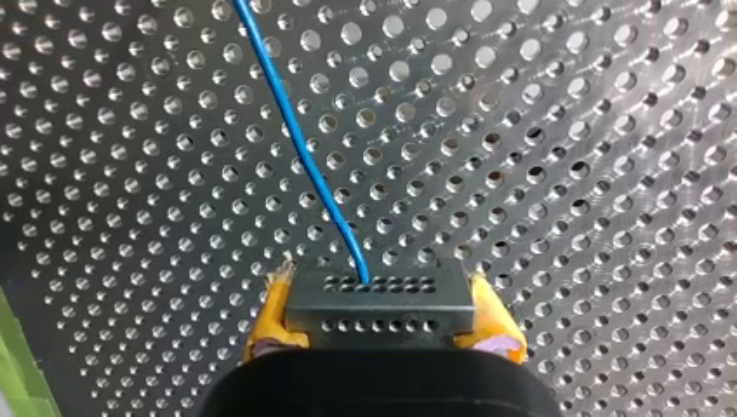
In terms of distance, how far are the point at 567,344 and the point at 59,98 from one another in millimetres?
313

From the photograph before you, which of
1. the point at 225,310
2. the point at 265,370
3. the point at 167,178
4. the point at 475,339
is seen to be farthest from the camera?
the point at 225,310

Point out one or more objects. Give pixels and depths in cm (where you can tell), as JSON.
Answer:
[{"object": "black rectangular connector", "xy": [379, 292], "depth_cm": 11.9}, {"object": "perforated metal counter", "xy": [564, 131], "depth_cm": 25.1}, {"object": "thin blue cable", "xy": [299, 145]}]

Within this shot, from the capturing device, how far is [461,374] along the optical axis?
0.080 meters

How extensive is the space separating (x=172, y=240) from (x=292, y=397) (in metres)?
0.258

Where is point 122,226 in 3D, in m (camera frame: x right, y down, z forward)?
(-0.147, 0.002, 0.312)

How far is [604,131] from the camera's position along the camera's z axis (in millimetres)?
248

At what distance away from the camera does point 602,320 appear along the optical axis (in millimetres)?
295

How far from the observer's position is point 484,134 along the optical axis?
0.257 metres

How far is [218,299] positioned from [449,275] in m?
0.234

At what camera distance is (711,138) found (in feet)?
0.795

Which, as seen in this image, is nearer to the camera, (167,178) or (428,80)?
(428,80)

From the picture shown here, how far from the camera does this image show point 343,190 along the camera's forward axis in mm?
284

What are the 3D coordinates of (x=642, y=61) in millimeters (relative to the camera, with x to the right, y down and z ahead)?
(120, -72, 233)

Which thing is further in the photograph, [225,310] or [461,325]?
[225,310]

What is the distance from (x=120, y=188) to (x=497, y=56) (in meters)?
0.217

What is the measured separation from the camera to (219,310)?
32.8 centimetres

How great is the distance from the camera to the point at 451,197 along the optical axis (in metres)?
0.273
